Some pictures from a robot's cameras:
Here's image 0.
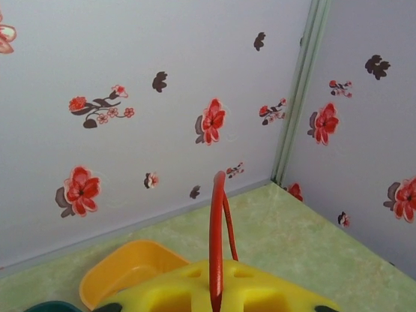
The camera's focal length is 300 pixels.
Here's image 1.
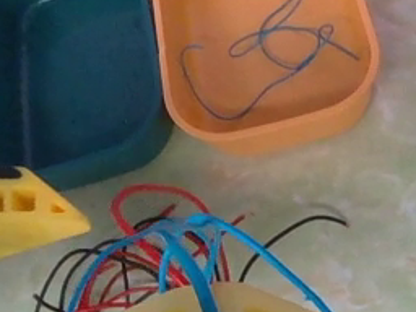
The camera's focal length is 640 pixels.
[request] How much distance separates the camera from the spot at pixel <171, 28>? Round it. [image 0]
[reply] About 22 inches.
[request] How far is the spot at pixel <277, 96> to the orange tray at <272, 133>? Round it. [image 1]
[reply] About 3 inches.
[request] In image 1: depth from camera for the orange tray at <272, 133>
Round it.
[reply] About 18 inches.
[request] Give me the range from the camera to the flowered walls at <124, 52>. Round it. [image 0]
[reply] About 21 inches.
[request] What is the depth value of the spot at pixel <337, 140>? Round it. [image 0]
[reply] About 31 inches.
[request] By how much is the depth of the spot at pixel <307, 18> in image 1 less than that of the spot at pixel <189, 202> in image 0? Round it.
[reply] 10 inches.
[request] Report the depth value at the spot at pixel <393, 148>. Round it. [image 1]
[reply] About 19 inches.
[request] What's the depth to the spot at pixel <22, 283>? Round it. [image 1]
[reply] About 21 inches.
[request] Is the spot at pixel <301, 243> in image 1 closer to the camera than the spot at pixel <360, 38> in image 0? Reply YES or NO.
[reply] YES.
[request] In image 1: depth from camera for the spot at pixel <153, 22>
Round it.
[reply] About 21 inches.
